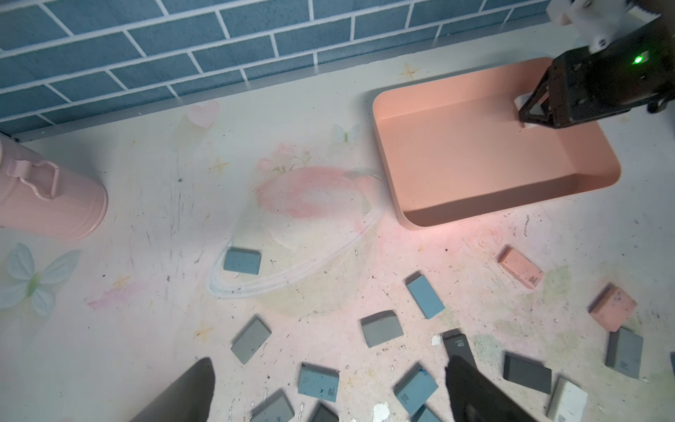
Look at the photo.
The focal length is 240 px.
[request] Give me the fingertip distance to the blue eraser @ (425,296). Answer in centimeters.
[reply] 22.7 centimeters away.
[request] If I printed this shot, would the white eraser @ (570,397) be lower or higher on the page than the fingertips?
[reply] In the shot, the white eraser @ (570,397) appears lower than the fingertips.
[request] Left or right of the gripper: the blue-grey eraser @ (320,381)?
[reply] Left, I think.
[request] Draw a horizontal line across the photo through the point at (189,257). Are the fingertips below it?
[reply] Yes.
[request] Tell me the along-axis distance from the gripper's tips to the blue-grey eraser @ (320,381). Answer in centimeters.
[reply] About 10.4 centimeters along the axis.
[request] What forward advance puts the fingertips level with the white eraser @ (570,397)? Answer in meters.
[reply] 0.091 meters more.
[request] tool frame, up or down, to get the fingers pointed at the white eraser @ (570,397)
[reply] You'd move down.
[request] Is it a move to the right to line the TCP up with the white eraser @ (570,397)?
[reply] Yes
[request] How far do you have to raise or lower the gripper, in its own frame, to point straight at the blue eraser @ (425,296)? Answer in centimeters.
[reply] Move the gripper 11.4 centimeters down.
